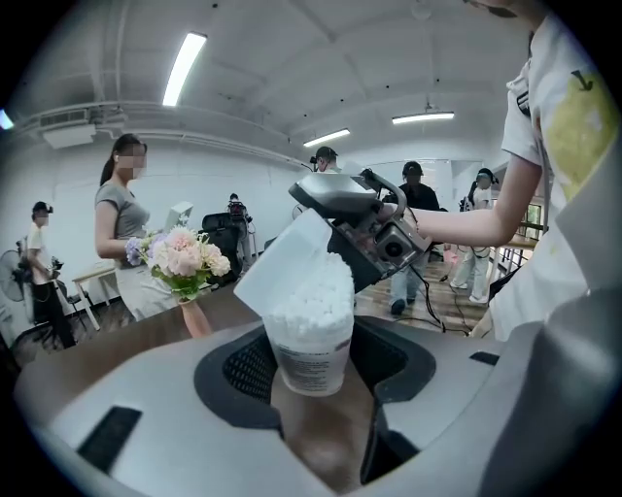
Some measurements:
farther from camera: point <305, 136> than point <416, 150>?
Yes.
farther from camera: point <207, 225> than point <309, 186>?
Yes.
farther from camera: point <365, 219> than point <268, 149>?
No.
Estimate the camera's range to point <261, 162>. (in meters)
About 3.55 meters.
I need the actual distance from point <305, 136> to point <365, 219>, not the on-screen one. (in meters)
About 5.03 meters.
